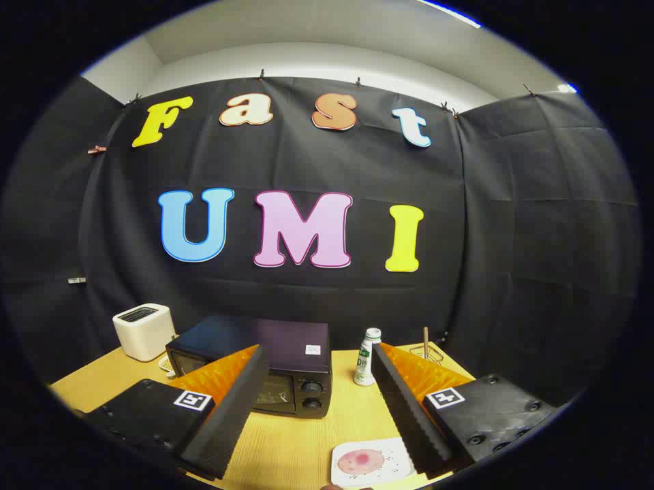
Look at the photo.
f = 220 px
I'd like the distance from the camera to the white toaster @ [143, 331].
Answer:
Roughly 0.428 metres
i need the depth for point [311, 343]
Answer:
Roughly 0.414 metres
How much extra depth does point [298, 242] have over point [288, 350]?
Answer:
Roughly 0.428 metres
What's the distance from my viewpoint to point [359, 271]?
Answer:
Roughly 0.847 metres
